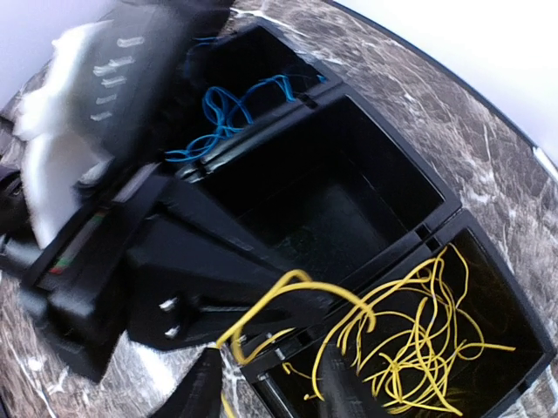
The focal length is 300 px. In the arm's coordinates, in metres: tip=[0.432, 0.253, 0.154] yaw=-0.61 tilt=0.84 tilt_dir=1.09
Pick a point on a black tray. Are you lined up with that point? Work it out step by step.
Black tray: pixel (491, 382)
Where the gripper would land if lowered straight down: (287, 347)
Offset right in the image ≈ 0.136 m
Offset up in the image ≈ -0.043 m
Image right, in the arm's axes = (cos(yaw), sin(yaw)) = (cos(-0.61), sin(-0.61)) = (0.820, -0.573)
Image up, in the arm's axes = (-sin(yaw), cos(yaw)) = (0.573, 0.820)
Move = offset right * image right + offset up * image up = 0.136 * (0.820, -0.573) + (-0.043) * (0.573, 0.820) = (0.087, -0.113) m
Goal = tip + move = (0.432, 0.253) + (0.087, -0.113) = (0.519, 0.140) m
Distance to move = sqrt(0.087^2 + (-0.113)^2) = 0.143 m
Lined up (within 0.02 m)? 0.143 >= 0.02, so no
